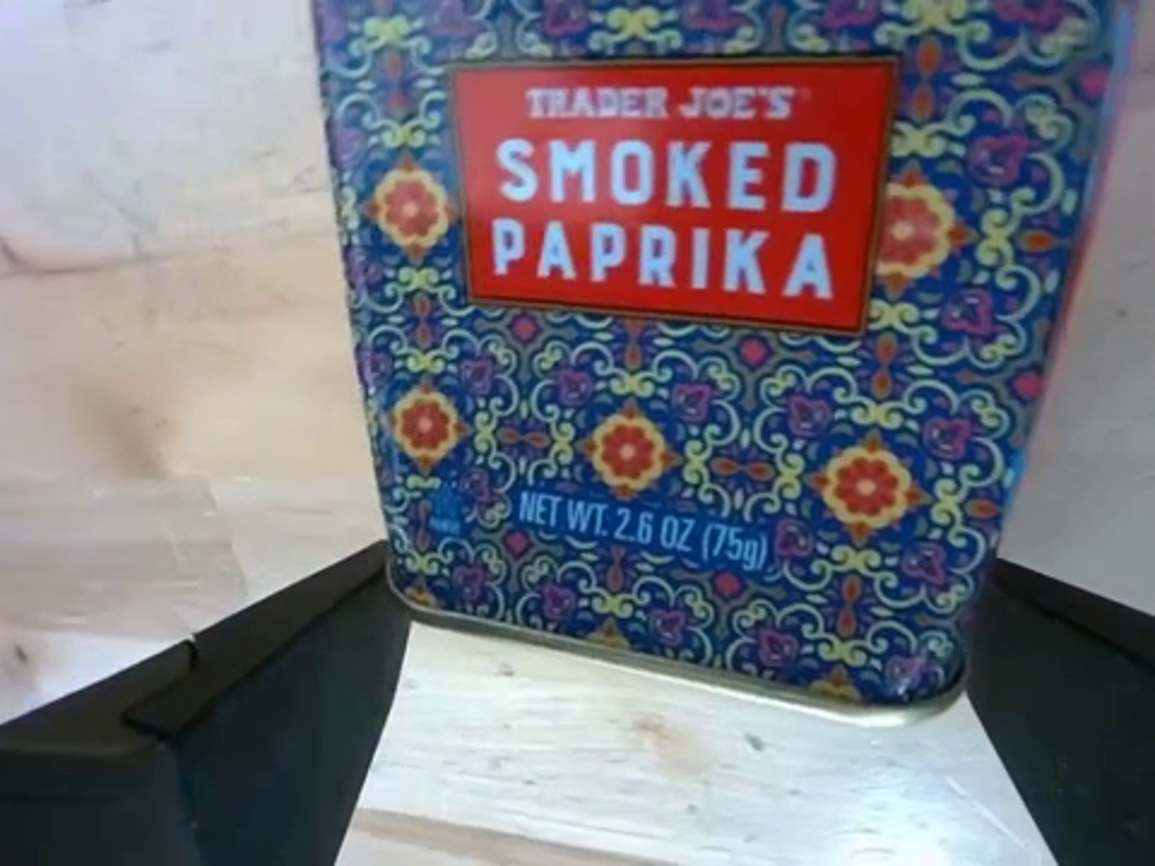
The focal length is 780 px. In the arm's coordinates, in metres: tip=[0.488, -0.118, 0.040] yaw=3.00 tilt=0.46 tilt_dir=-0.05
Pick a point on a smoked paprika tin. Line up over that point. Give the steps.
Smoked paprika tin: pixel (703, 362)
Where the gripper would land: (680, 576)
Gap right in the image ≈ 0.010 m
Gap up in the image ≈ 0.039 m
Image right, in the arm's axes = (cos(yaw), sin(yaw)) = (cos(3.00), sin(3.00)) = (-0.990, 0.141)
Image up, in the arm's axes = (-sin(yaw), cos(yaw)) = (-0.141, -0.990)
Move = gap right · image right + gap up · image up = 0.010 · (-0.990, 0.141) + 0.039 · (-0.141, -0.990) = (-0.015, -0.037) m
Goal = tip + move = (0.488, -0.118) + (-0.015, -0.037) = (0.473, -0.155) m
Length of the move = √((-0.015)² + (-0.037)²) = 0.040 m
Lined up before the move (within 0.02 m)? 0.040 ≥ 0.02, so no
